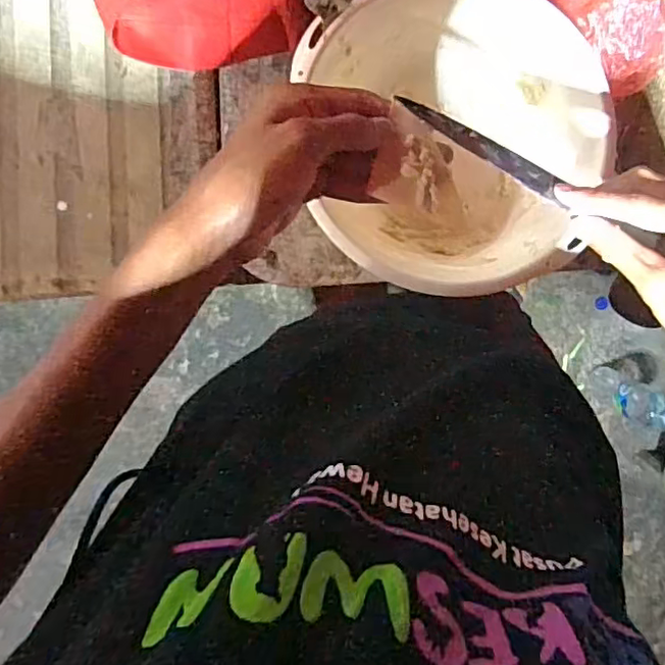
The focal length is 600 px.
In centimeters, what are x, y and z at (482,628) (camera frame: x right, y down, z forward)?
(5.8, 10.7, 23.5)

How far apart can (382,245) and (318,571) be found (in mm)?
305

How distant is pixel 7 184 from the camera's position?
555mm

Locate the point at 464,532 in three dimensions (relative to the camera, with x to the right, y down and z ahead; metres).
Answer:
(0.061, 0.085, 0.273)

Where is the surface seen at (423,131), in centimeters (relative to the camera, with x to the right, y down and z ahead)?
(5.2, -11.4, 32.4)

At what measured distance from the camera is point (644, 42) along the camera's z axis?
423 millimetres

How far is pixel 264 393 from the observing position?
46.2 cm

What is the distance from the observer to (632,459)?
1447 millimetres

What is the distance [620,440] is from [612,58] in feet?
4.01

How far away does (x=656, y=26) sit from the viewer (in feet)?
1.37

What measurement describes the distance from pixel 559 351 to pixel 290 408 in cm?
112.7

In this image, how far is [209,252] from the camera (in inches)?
12.13

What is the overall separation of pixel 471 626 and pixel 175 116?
46.4cm

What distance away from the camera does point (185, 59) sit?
46.9 centimetres

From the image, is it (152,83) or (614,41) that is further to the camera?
(152,83)

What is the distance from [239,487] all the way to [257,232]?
0.19 meters

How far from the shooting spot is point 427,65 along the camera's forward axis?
0.51 metres

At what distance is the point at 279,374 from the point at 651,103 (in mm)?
409

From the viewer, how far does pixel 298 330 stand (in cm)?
47.9
